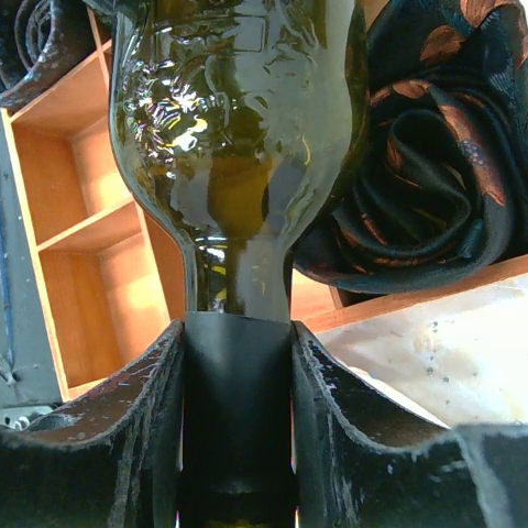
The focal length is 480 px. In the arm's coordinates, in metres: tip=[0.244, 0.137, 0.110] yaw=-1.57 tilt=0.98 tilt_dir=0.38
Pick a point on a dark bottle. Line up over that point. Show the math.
Dark bottle: at (241, 101)
Spot straight below the gripper: (240, 332)
Gap right in the picture ≈ 0.020 m
Gap up in the picture ≈ 0.057 m
Picture right, in the arm's axes = (cos(yaw), sin(yaw)) = (cos(-1.57), sin(-1.57)) = (0.001, -1.000)
Picture up, in the arm's axes = (-sin(yaw), cos(yaw)) = (1.000, 0.001)
Move = gap right × picture right + gap up × picture up = 0.020 × (0.001, -1.000) + 0.057 × (1.000, 0.001) = (0.057, -0.020) m
New position = tip + move = (0.244, 0.137) + (0.057, -0.020) = (0.301, 0.117) m
Distance to move = √(0.057² + (-0.020)²) = 0.060 m
Lined up already (within 0.02 m)? 0.060 ≥ 0.02, so no
